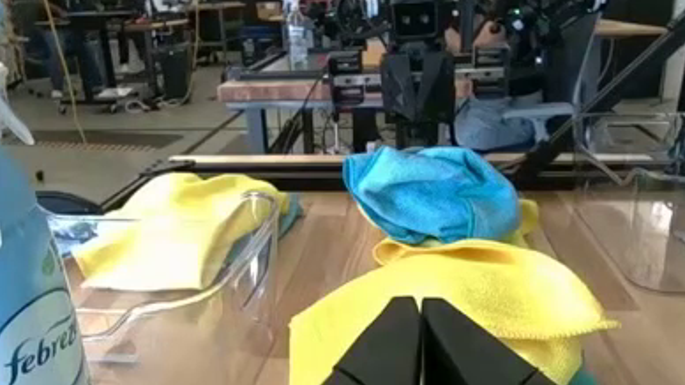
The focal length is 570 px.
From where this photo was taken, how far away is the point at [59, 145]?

Maybe 4.82 m.

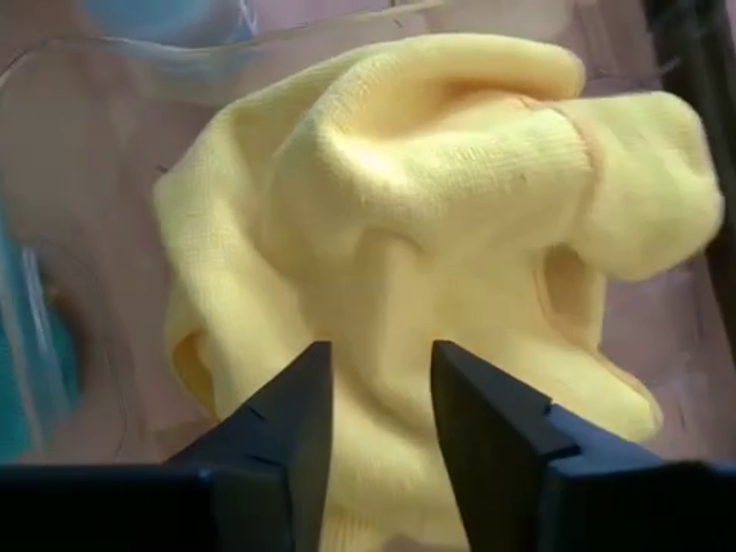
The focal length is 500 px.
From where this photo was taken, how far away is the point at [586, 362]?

Maybe 0.17 m.

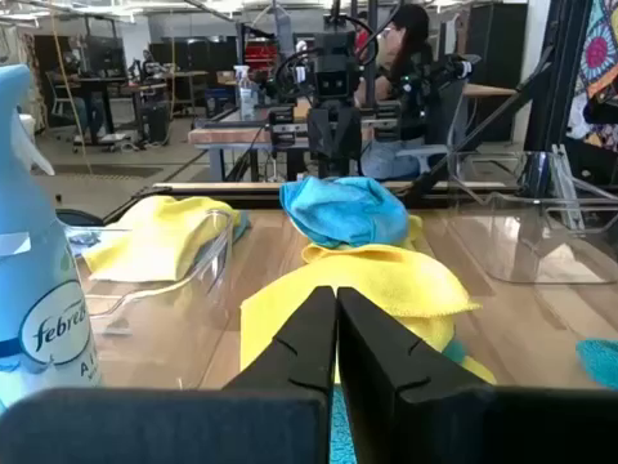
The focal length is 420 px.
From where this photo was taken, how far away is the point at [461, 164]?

Maybe 0.72 m.

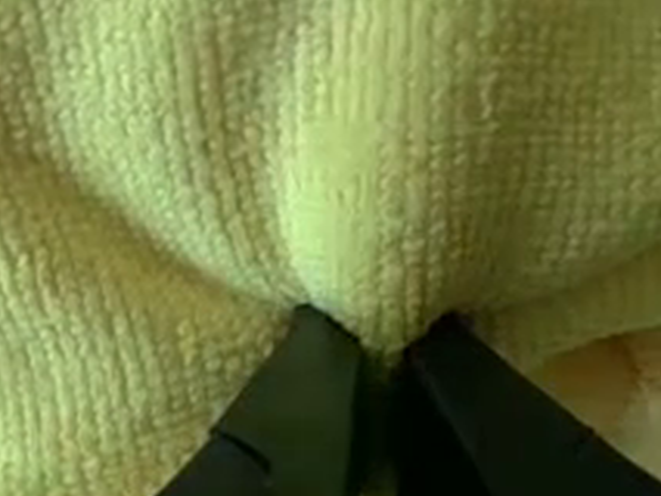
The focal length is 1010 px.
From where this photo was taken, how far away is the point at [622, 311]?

Maybe 0.12 m.

